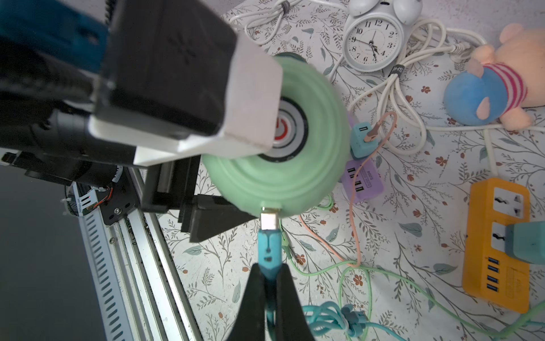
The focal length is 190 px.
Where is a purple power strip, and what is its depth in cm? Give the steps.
Location: (370, 187)
Opposite edges: (353, 160), (367, 198)
Size in the image = √((367 - 353)² + (198 - 160)²) = 40 px
True size ≈ 6.1 cm
Depth = focal length × true size / size in the image = 190 × 6.1 / 40 = 29.0 cm
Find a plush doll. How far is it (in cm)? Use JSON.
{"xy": [489, 88], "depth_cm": 28.3}
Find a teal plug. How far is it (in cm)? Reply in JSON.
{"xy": [364, 141], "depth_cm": 27.7}
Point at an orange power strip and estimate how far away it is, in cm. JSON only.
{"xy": [487, 282], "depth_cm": 24.4}
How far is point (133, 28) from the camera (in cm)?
4.0
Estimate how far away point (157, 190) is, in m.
0.111
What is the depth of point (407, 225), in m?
0.304
